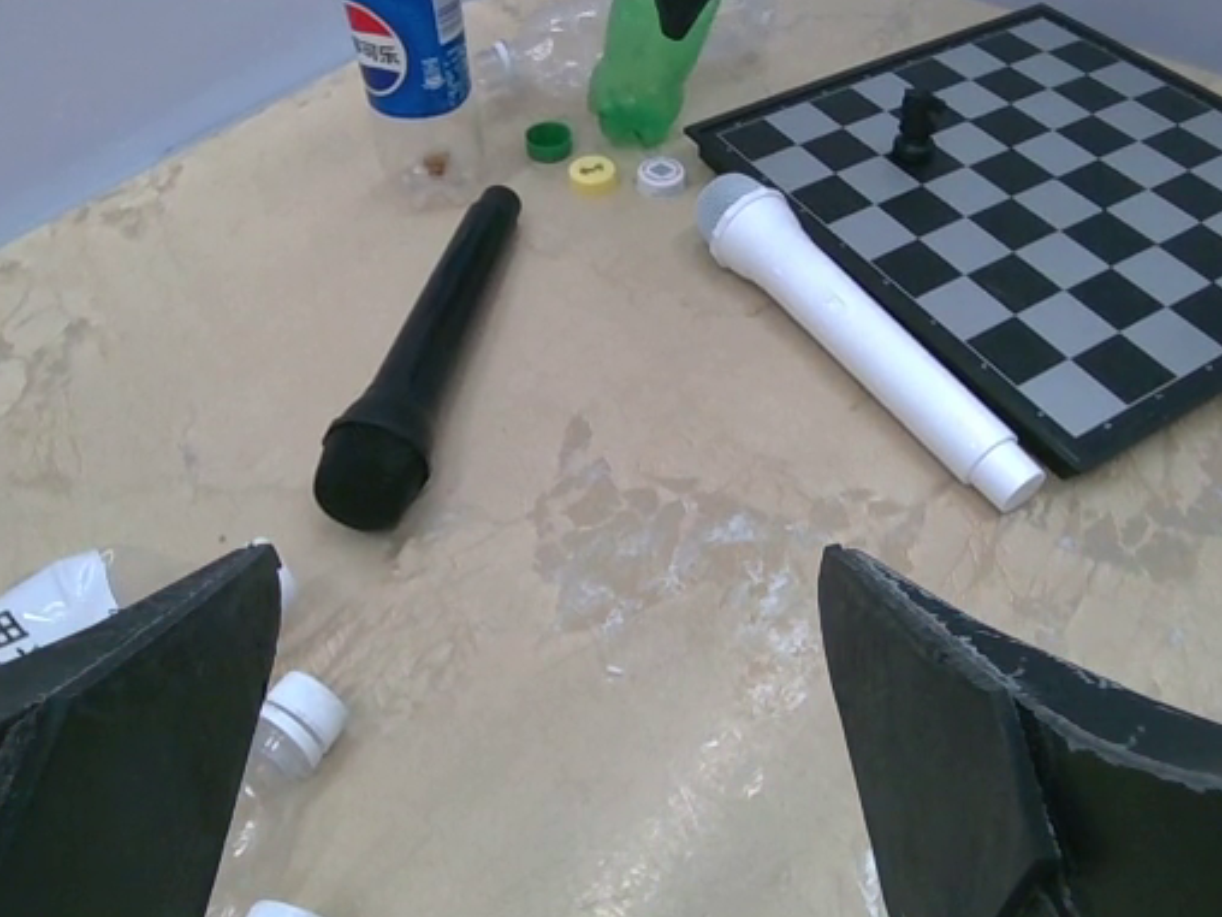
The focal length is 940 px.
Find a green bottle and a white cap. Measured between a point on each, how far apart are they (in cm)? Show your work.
Green bottle: at (643, 71), depth ≈ 56.7 cm
White cap: at (301, 706), depth ≈ 33.5 cm
Offset across the image ≈ 34.0 cm
Depth offset = 56.7 − 33.5 = 23.2 cm
Distance = √(offset across the image² + depth offset²) = √(34.0² + 23.2²) = 41.2 cm
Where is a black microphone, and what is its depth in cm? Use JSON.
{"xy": [376, 460], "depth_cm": 39.7}
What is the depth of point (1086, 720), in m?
0.080
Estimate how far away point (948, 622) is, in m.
0.109
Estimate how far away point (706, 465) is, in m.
0.442
